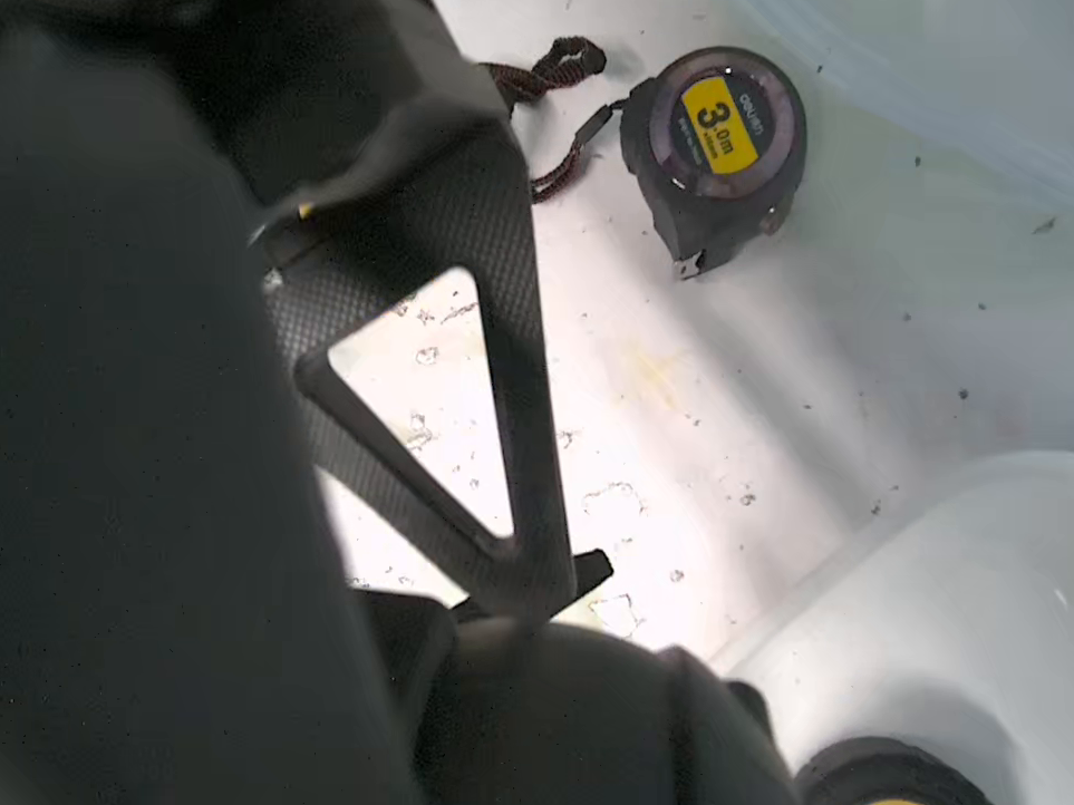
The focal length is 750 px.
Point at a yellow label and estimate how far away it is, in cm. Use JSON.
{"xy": [708, 104], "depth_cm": 25.3}
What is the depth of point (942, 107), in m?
0.274
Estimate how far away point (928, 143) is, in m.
0.272
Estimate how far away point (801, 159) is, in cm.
25.0
